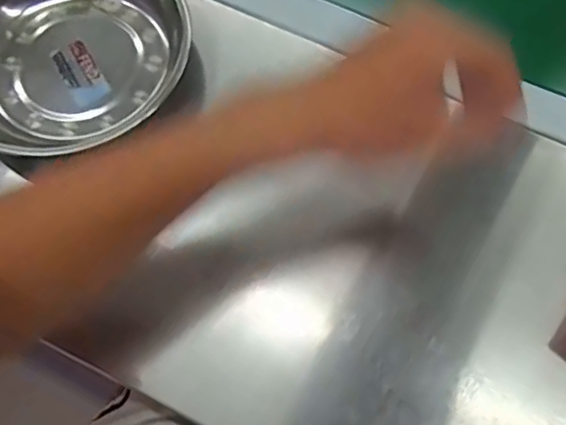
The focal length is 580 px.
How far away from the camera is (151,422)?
0.496 metres

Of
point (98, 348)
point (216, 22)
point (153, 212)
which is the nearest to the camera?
point (153, 212)

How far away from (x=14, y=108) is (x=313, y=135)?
0.282 m

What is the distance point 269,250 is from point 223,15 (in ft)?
0.714

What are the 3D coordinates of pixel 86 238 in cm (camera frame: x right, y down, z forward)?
(-10.0, 1.3, 31.4)

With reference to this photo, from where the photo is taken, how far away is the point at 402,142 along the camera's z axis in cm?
28.8

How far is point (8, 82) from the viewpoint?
497mm

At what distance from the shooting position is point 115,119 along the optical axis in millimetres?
466

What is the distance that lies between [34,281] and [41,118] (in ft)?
0.698

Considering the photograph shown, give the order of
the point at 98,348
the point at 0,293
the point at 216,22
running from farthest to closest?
the point at 216,22, the point at 98,348, the point at 0,293

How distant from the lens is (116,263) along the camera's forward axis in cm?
34.5

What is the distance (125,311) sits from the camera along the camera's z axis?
0.454 m

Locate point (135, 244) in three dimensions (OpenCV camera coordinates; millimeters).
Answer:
(-83, 18, 344)

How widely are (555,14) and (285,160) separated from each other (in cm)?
48.0

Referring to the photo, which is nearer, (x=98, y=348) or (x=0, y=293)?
(x=0, y=293)

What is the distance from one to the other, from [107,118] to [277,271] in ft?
0.627

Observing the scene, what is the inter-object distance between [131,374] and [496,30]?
546 millimetres

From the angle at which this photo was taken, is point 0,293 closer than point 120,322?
Yes

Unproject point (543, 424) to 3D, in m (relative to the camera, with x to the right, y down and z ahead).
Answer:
(0.172, 0.140, 0.370)

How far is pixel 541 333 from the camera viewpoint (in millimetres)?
563

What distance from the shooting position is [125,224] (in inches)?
12.74

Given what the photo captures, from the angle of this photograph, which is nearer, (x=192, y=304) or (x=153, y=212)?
(x=153, y=212)

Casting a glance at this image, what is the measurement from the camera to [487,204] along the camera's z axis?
0.585 meters
